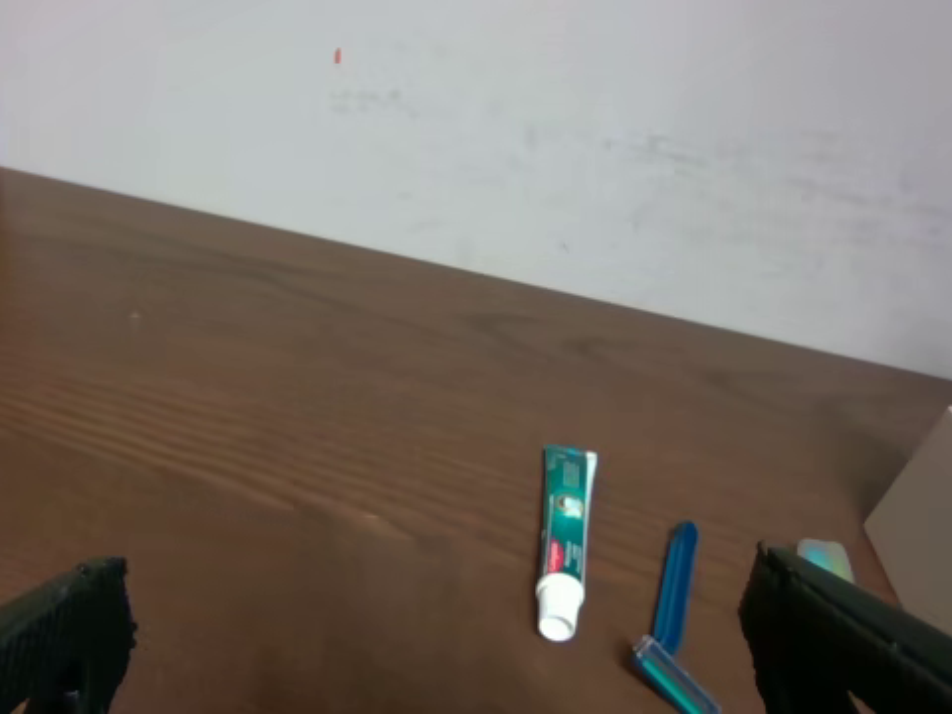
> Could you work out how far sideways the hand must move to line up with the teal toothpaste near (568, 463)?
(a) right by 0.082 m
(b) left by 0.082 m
(a) right by 0.082 m
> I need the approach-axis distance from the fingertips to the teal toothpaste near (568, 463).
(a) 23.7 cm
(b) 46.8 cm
(a) 23.7 cm
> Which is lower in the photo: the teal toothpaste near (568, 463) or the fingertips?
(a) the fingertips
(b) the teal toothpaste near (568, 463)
(a) the fingertips
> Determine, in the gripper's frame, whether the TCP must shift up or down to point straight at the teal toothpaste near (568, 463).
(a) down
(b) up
(a) down
